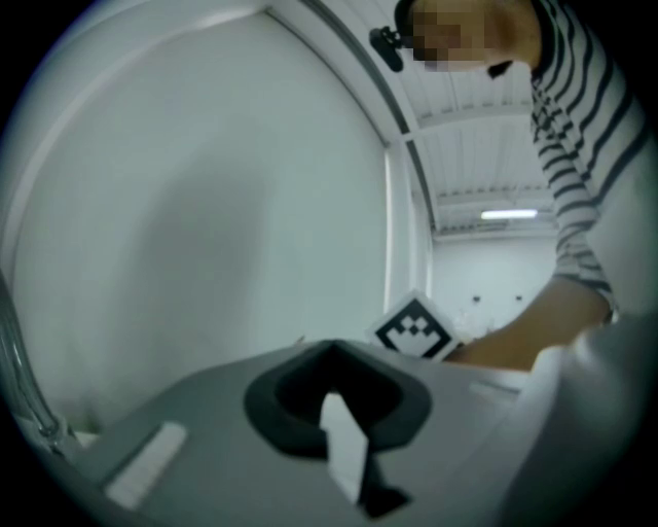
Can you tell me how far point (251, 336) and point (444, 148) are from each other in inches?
100.61

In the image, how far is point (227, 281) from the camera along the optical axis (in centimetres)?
29.2

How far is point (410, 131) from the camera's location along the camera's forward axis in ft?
3.87

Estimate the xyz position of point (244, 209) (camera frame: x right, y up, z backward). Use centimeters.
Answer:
(-19.6, 12.6, -32.3)

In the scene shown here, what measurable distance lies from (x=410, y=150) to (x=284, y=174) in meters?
1.89

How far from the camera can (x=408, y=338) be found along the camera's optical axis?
0.399 ft

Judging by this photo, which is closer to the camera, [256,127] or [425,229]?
[256,127]

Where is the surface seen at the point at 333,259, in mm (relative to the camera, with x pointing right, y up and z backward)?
(18, 15, -586)

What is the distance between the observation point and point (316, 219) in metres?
0.52

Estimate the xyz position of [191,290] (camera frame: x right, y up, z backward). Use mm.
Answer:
(-258, -51, -234)

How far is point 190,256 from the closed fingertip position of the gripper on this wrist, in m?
0.30

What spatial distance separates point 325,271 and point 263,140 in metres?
0.46

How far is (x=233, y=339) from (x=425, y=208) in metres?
2.76

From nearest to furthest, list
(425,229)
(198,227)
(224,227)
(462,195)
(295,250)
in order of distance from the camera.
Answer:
(198,227), (224,227), (295,250), (425,229), (462,195)

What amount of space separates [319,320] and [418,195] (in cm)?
234.5

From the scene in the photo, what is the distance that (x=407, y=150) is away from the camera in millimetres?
1422

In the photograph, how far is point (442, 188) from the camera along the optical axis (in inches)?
84.30

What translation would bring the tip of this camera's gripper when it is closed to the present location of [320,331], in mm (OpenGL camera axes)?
(-38, -184, -402)

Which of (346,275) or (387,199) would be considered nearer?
(346,275)

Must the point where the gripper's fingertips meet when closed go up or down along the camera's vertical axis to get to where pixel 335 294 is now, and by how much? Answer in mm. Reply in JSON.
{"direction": "down", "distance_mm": 66}

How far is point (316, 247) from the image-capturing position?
51.1 centimetres

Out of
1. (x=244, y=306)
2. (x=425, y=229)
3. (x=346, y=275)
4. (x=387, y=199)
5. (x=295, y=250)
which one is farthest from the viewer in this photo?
(x=425, y=229)

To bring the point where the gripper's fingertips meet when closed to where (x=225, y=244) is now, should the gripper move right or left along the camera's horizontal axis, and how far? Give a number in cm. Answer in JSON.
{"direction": "left", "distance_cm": 22.6}

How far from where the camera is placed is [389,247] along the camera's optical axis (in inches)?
44.10

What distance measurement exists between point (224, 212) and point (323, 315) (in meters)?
0.43

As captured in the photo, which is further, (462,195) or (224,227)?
(462,195)

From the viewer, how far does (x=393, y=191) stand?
1.19 metres
